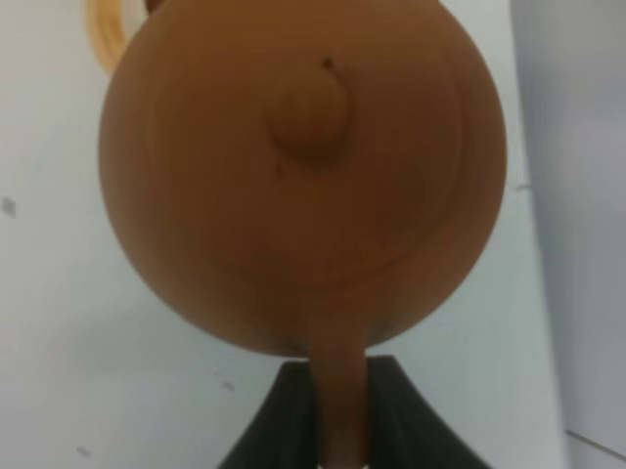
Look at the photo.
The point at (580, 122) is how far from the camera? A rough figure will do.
Maybe 36 centimeters.
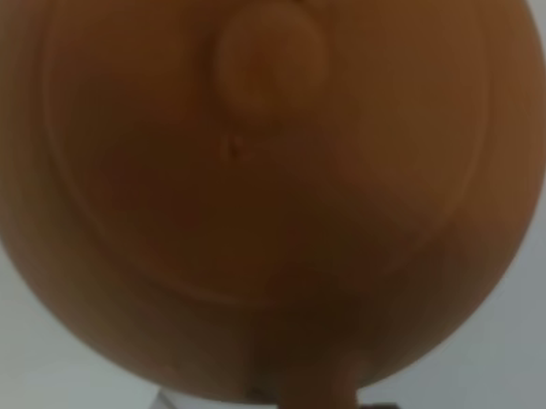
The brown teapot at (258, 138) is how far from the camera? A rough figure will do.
Maybe 13 centimeters.
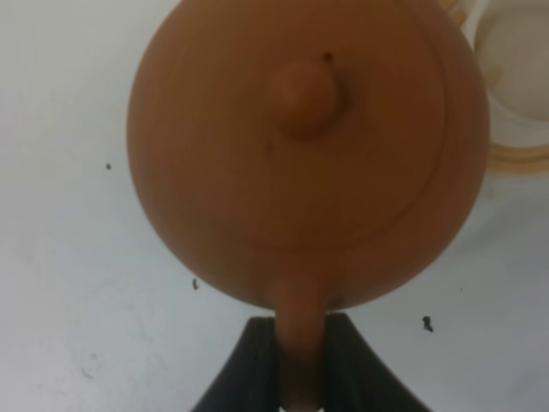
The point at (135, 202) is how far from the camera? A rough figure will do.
Maybe 22 centimeters.
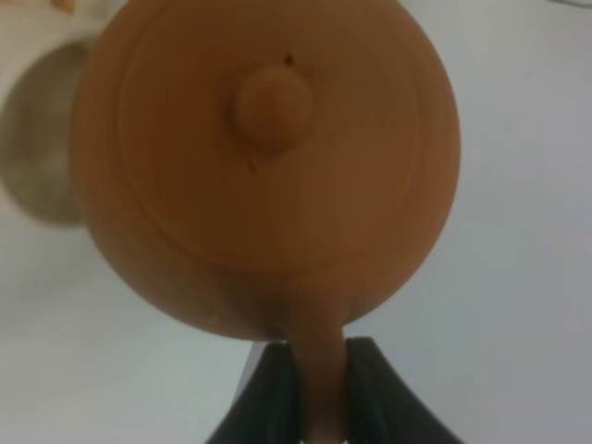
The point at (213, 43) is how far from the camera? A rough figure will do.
Maybe 11 centimeters.
